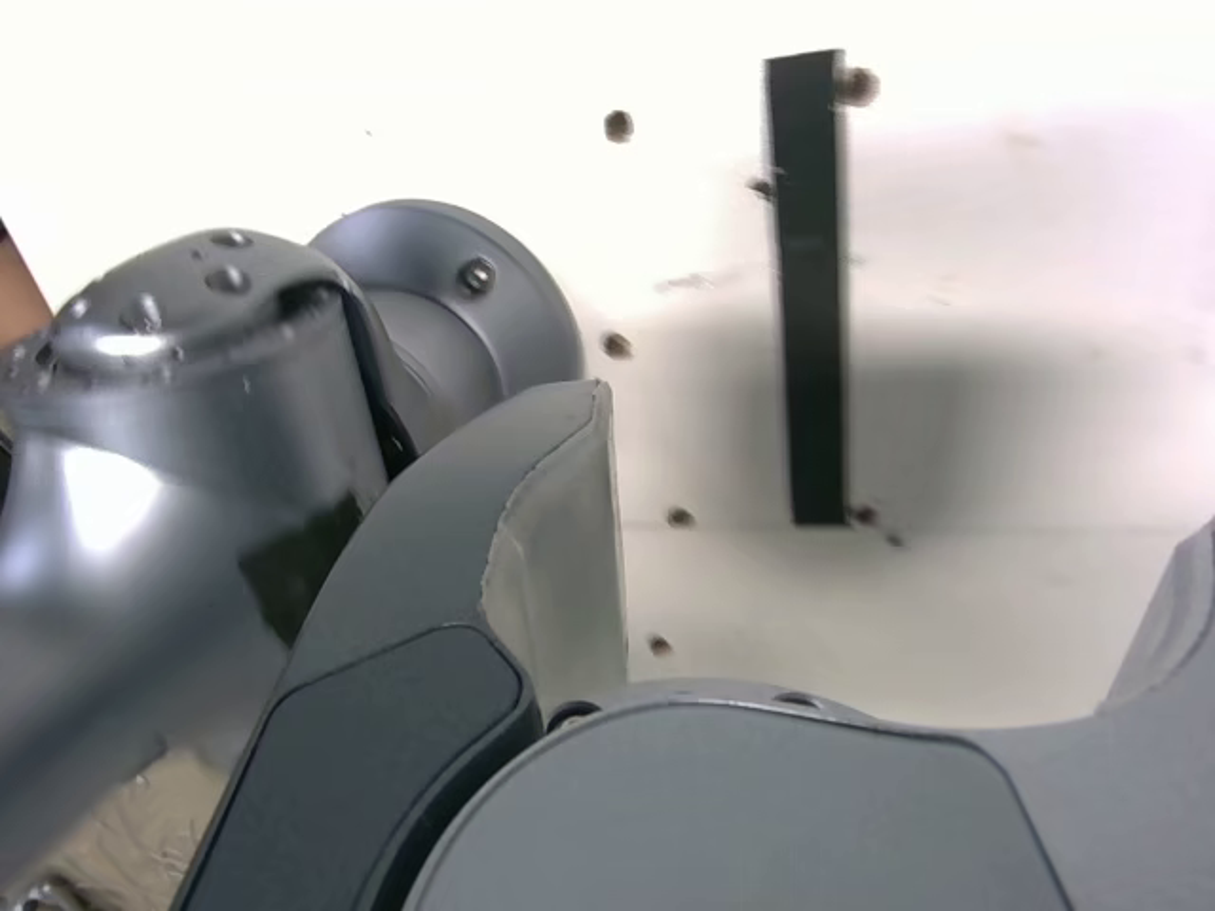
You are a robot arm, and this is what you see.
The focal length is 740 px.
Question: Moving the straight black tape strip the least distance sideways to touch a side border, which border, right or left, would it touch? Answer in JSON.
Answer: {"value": "right"}

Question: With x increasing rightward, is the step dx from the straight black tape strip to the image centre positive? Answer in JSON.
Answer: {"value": "no"}

